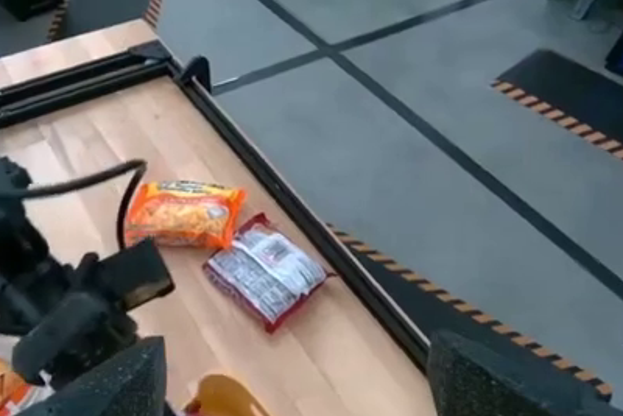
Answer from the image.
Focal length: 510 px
What left-right and up-down translation of the end effector aligns it with the orange bin at (231, 407), leaving depth alone? No need to be exact. Answer in a sentence. Answer: Lining up the fingers on the orange bin at (231, 407) means moving them 1 in left and 10 in down.
What forward advance puts the fingertips level with the orange bin at (231, 407)? No need to be exact. Answer in a sentence. Answer: The remaining forward travel before the fingers are even with the orange bin at (231, 407) is 14 in.
